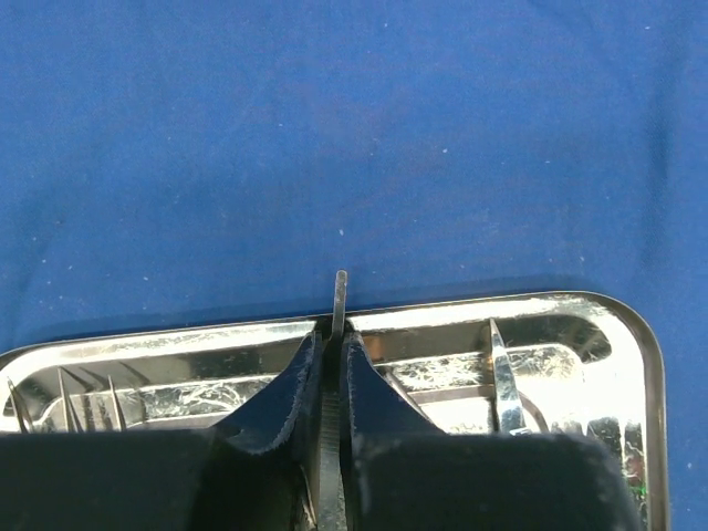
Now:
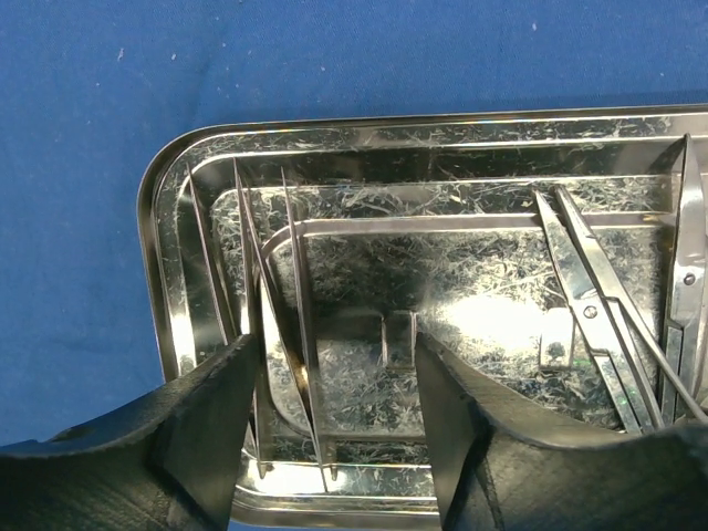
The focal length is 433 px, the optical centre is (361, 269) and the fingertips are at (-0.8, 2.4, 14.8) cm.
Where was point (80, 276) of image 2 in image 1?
out of view
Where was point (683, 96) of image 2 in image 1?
[483, 284]
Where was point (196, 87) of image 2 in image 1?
[16, 302]
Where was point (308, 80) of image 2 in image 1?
[132, 289]
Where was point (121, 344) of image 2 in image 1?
out of view
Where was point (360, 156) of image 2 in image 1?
[190, 357]
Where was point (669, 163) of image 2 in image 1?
[484, 341]
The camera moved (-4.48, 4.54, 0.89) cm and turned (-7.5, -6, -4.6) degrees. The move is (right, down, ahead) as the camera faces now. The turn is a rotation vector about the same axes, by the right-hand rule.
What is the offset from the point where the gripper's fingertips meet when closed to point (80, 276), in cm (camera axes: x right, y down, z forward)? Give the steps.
Match in image 1: out of view, so can't triangulate
Depth ~ 17.1 cm
Right of the camera ~ -11.3 cm
Down from the camera ~ 0.3 cm
Offset = (right, down, depth) - fingertips = (-11.3, 0.3, 17.1) - (-0.8, 2.4, 14.8) = (-10.5, -2.1, 2.3) cm
Between the fingers? no
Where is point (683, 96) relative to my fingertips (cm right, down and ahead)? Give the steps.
Match in image 1: (483, 284)
Lens distortion: small
With the camera's turn undone = (483, 284) rotated by (7.5, 6, 4.6) degrees = (535, 239)
Disparity in x = 535 - 683 = -148 px
Pixels from centre = 535 - 361 = 174 px
Depth = (focal length * move right - pixels from centre * move ahead) / disparity = (433 * (-4.48) - 174 * 0.89) / (-148) = (-1939.84 - 154.86) / (-148) = -2094.7 / (-148) = 14.2 cm
Right of the camera = (x - centre x) * depth / focal length = (683 - 361) * 14.2 / 433 = 10.6 cm
Down from the camera = (y - centre y) * depth / focal length = (96 - 269) * 14.2 / 433 = -5.7 cm
Offset = (right, down, depth) - fingertips = (10.6, -5.7, 14.2) - (-0.8, 2.4, 14.8) = (11.4, -8.1, -0.6) cm
Between the fingers? no
